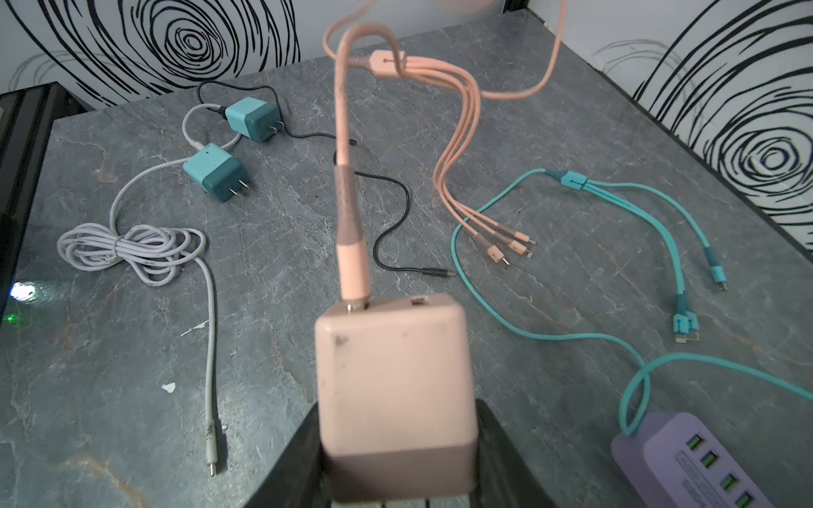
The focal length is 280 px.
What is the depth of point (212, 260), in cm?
27.2
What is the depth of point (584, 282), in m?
0.259
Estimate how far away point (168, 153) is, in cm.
33.6
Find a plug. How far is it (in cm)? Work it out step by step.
Pixel: (213, 168)
Edges: (202, 187), (234, 157)
Size in pixels = √((234 − 202)² + (187 − 157)²) = 44 px
Real size ≈ 4.2 cm
Distance from the camera = focal length × real size ÷ size in pixels = 280 × 4.2 ÷ 44 = 26.7 cm
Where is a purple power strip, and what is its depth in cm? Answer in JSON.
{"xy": [681, 471], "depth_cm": 17.1}
